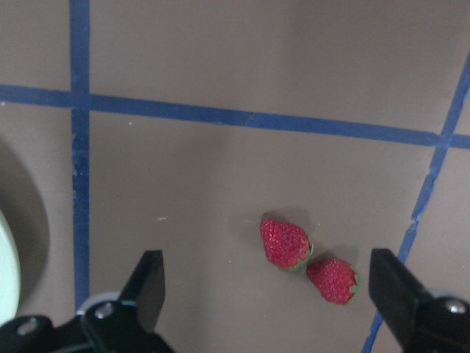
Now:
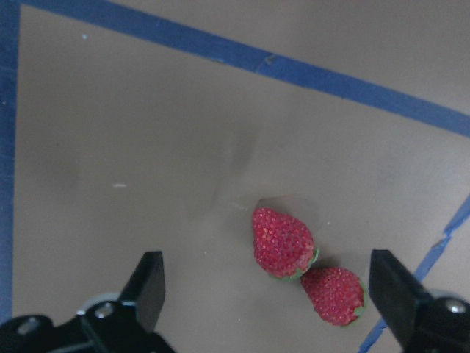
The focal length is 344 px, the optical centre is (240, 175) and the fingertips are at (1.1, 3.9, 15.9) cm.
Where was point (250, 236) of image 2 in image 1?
[260, 242]
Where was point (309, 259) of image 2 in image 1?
[306, 251]
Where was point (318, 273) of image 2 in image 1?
[318, 265]
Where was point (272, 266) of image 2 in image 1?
[279, 260]
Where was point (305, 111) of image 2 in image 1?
[284, 145]
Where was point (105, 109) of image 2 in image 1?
[147, 168]
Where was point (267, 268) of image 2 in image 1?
[276, 263]
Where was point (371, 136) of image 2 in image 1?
[335, 155]
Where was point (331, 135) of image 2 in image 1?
[306, 159]
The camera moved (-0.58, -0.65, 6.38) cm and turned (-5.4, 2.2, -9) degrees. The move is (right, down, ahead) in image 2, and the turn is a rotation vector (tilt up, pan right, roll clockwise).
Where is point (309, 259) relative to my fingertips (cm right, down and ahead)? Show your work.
In image 1: (306, 251)
Lens distortion: small
With the camera's turn undone = (306, 251) rotated by (5.4, -2.2, 9) degrees = (282, 225)
Shift in y = 225 − 259 = -34 px
Pixels from centre = 225 − 175 = 50 px
Depth = (focal length × move down − pixels from centre × move ahead) / shift = (344 × (-0.65) − 50 × 6.38) / (-34) = (-223.6 − 319) / (-34) = -542.6 / (-34) = 16.0 cm
Right of the camera = (x − centre x) × depth / focal length = (309 − 240) × 16.0 / 344 = 3.2 cm
Down from the camera = (y − centre y) × depth / focal length = (259 − 175) × 16.0 / 344 = 3.9 cm
From the fingertips = (right, down, depth) − fingertips = (3.2, 3.9, 16.0) − (1.1, 3.9, 15.9) = (2.1, 0.0, 0.1) cm
Is that point where the fingertips would close? maybe
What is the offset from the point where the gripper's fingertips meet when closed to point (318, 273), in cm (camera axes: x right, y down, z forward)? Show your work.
In image 1: (318, 265)
Lens distortion: small
With the camera's turn undone = (318, 265) rotated by (5.4, -2.2, 9) degrees = (291, 240)
Shift in y = 240 − 273 = -33 px
Pixels from centre = 240 − 175 = 65 px
Depth = (focal length × move down − pixels from centre × move ahead) / shift = (344 × (-0.65) − 65 × 6.38) / (-33) = (-223.6 − 414.7) / (-33) = -638.3 / (-33) = 19.3 cm
Right of the camera = (x − centre x) × depth / focal length = (318 − 240) × 19.3 / 344 = 4.4 cm
Down from the camera = (y − centre y) × depth / focal length = (273 − 175) × 19.3 / 344 = 5.5 cm
From the fingertips = (right, down, depth) − fingertips = (4.4, 5.5, 19.3) − (1.1, 3.9, 15.9) = (3.3, 1.6, 3.4) cm
Is that point where the fingertips would close? no
